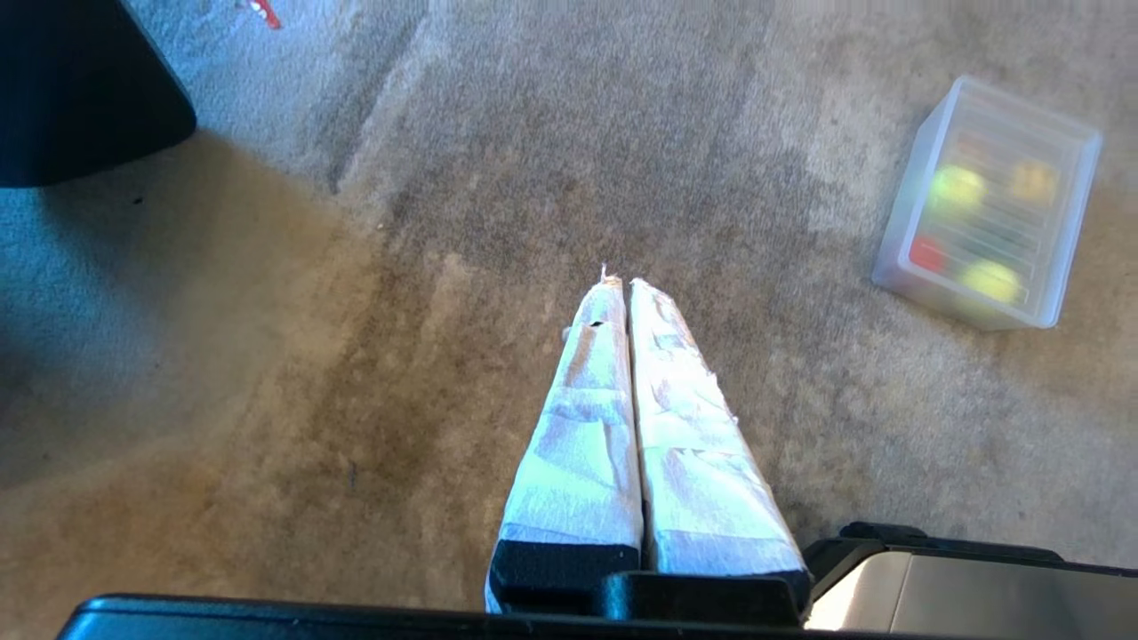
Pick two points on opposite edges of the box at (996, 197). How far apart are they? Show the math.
True span ≈ 27.5 cm
Opposite edges: (957, 316), (1028, 101)
Apparent span = √((1028 − 957)² + (316 − 101)²) = 226 px
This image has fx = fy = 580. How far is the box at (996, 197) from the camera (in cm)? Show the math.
Distance from the camera = focal length × true span / apparent span = 580 × 27.5 / 226 = 70.6 cm
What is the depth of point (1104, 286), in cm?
71.2
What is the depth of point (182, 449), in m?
0.618
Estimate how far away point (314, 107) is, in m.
0.716
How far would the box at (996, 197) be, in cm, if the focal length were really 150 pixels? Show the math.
Distance from the camera = focal length × true span / apparent span = 150 × 27.5 / 226 = 18.3 cm
